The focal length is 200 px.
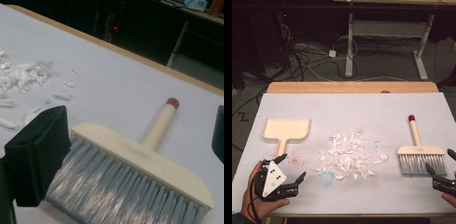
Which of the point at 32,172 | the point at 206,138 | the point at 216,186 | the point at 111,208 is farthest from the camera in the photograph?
the point at 206,138

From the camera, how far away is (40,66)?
35.7 cm

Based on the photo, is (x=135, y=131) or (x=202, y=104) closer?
(x=135, y=131)

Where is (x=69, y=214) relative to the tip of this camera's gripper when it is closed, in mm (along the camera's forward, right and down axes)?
(55, -50, 77)

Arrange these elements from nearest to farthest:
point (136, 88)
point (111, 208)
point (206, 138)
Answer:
point (111, 208), point (206, 138), point (136, 88)

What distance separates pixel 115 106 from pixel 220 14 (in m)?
1.358

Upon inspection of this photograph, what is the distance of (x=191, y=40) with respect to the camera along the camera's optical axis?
154.8 centimetres

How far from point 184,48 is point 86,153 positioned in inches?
63.51

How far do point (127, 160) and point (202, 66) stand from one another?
162.3 cm

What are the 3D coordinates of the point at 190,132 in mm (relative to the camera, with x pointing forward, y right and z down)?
(303, 121, 31)

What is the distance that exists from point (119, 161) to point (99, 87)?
0.565 feet

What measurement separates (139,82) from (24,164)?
13.76 inches

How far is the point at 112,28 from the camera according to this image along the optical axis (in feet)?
6.573

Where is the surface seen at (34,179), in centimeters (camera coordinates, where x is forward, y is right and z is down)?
(6.9, -2.6, 2.3)

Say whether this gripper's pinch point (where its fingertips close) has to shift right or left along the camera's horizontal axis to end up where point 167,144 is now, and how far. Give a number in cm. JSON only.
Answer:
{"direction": "right", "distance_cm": 5.9}

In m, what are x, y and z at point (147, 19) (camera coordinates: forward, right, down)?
(1.755, 0.317, -0.814)

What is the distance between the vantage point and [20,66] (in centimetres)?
34.4

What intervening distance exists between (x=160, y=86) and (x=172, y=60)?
4.599 feet

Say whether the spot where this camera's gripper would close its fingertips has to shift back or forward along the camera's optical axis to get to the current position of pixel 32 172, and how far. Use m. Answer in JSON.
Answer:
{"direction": "back", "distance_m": 0.044}

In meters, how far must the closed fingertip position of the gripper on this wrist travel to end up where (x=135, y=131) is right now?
0.167

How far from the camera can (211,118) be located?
0.351 metres

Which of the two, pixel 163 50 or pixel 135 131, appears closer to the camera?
pixel 135 131

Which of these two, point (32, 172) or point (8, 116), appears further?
point (8, 116)

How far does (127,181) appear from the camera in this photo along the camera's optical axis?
19.4cm

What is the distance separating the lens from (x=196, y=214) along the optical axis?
7.21 inches

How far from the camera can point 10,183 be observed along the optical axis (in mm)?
65

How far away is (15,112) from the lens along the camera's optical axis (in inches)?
10.12
